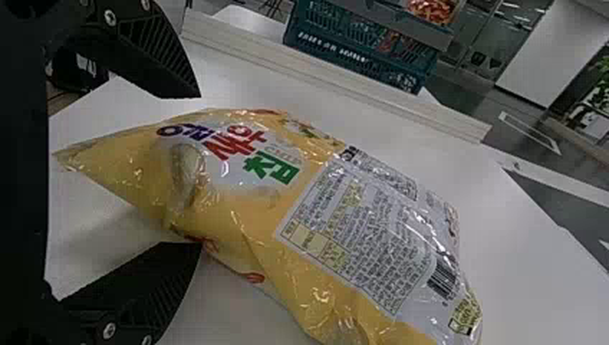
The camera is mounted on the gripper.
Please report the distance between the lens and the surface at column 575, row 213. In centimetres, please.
Roughly 287.1 cm
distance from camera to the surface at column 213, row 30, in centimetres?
Roughly 51.3 cm
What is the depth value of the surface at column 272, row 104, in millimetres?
Roughly 419 mm
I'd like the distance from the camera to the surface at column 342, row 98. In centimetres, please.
Roughly 54.8 cm
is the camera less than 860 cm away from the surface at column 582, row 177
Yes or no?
Yes
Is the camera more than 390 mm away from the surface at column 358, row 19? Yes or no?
Yes
